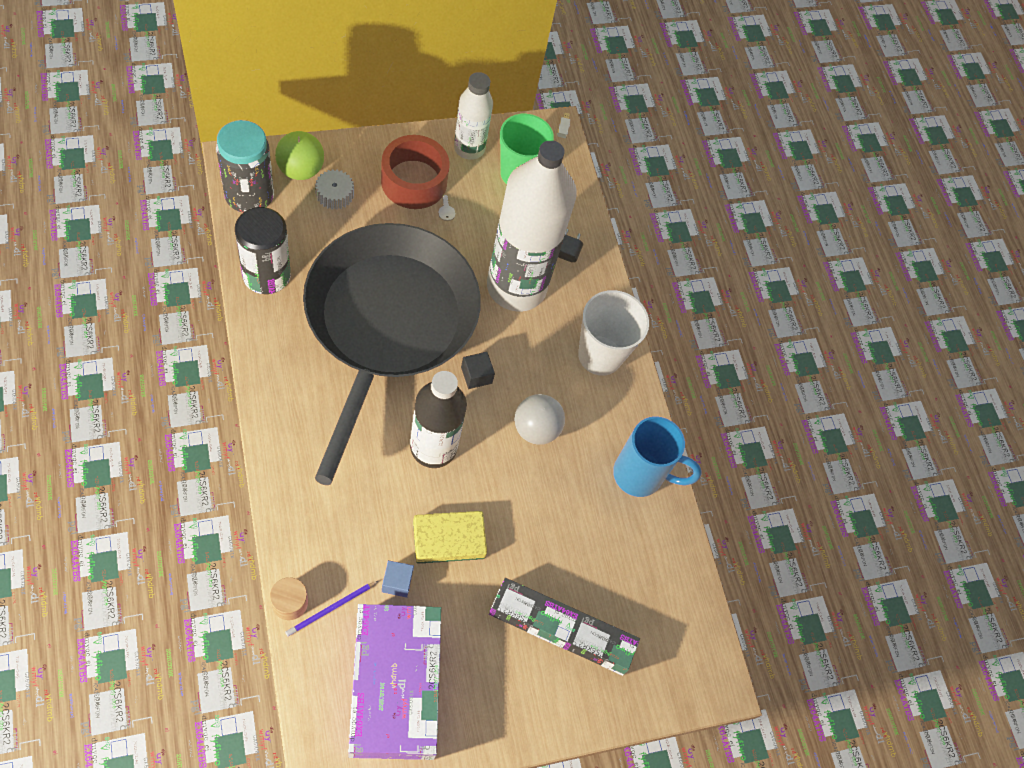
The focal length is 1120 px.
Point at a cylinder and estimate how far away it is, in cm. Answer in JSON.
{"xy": [289, 598], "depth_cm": 132.7}
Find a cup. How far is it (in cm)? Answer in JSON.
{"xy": [521, 140], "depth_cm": 165.8}
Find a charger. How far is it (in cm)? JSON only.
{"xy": [570, 248], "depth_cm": 161.5}
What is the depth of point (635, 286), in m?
2.36
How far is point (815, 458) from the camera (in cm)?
223.9
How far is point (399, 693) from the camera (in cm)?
128.0
